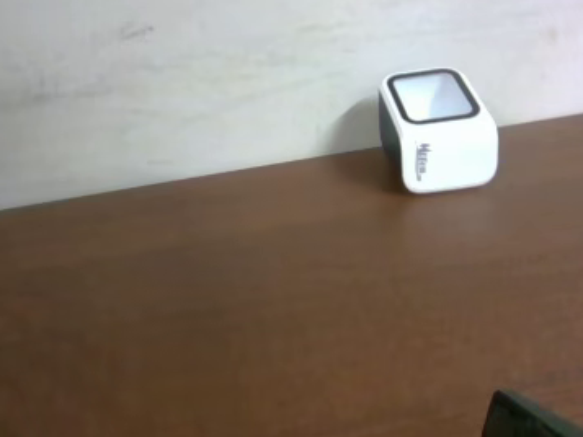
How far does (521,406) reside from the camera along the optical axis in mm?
87

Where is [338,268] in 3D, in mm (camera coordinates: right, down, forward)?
(37, 41, 439)

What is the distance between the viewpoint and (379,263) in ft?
1.44

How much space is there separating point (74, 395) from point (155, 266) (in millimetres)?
150

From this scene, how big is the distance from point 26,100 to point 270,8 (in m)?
0.28

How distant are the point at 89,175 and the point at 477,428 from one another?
19.22 inches

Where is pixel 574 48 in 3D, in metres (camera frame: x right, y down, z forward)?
(0.317, -0.193, 0.646)

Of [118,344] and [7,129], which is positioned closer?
[118,344]

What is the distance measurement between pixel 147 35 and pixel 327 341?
0.38 m

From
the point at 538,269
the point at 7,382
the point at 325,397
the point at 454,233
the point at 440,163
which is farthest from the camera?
the point at 440,163

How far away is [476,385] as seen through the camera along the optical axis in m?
0.32

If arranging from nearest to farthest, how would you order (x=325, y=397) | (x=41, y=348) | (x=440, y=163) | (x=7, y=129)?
(x=325, y=397)
(x=41, y=348)
(x=440, y=163)
(x=7, y=129)

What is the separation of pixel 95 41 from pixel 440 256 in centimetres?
40.2

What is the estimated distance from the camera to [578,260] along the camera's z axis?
1.392ft

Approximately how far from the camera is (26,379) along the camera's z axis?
34.6 cm

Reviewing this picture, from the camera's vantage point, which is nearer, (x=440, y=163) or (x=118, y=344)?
(x=118, y=344)

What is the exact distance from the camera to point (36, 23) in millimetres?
522

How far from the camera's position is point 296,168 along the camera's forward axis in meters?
0.62

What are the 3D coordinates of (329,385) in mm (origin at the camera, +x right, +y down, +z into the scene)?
(22, 103, 327)

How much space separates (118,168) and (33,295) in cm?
21.6

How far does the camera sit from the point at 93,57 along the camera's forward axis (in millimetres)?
548

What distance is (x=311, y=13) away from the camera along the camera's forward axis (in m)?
0.57

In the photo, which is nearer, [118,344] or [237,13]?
[118,344]
